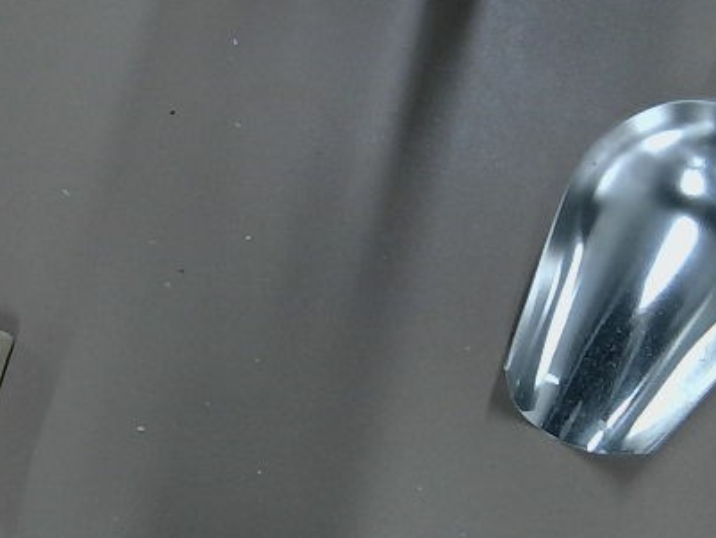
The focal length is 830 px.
1. Is point (449, 54) out past 90 centimetres from the camera?
A: Yes
B: No
B
2. How far is point (29, 424) from me, looking through this camera?
A: 182.3 centimetres
B: 106.2 centimetres
C: 61.9 centimetres
D: 36.1 centimetres
D
3. What's the depth to point (515, 469)?
A: 162.1 centimetres
B: 75.5 centimetres
C: 16.4 centimetres
D: 35.2 centimetres
D
